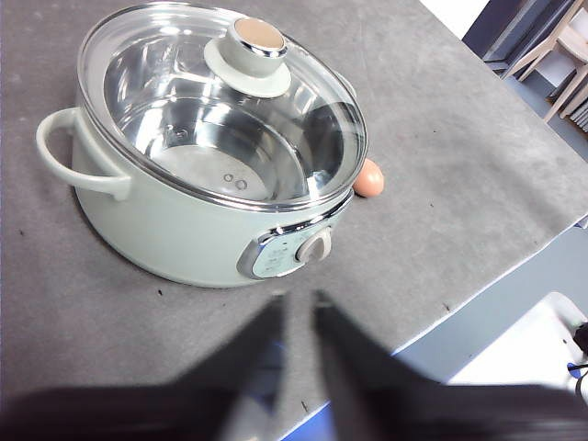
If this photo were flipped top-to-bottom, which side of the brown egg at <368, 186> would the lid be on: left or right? Left.
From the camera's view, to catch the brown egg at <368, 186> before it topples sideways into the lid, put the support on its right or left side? Left.
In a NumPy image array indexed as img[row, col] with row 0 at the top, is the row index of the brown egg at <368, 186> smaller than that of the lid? No.
